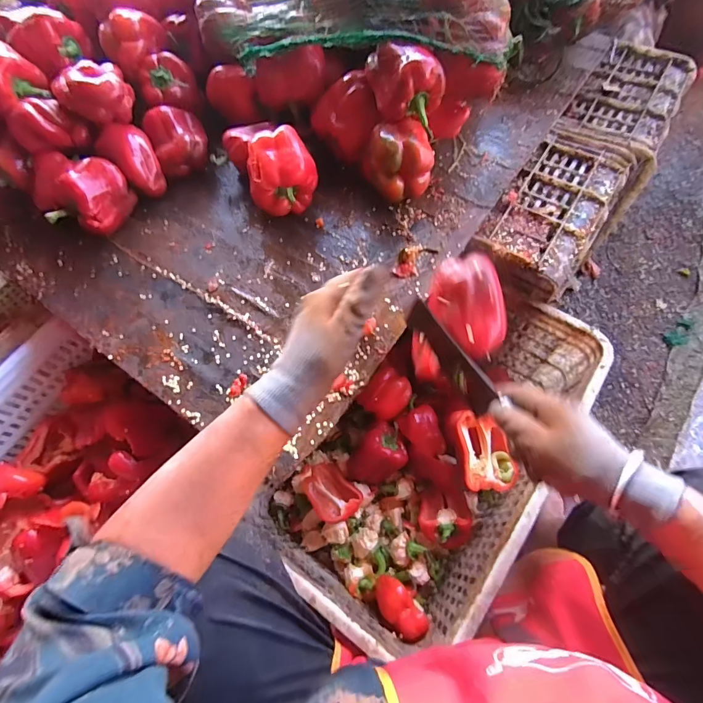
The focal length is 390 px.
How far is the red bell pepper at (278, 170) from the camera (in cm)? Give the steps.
Opposite edges: (282, 124), (282, 216)
Real size ≈ 13.3 cm
Size in the image = 216 − 124 = 92 px
Depth = focal length × real size ÷ size in the image = 390 × 13.3 ÷ 92 = 56.4 cm
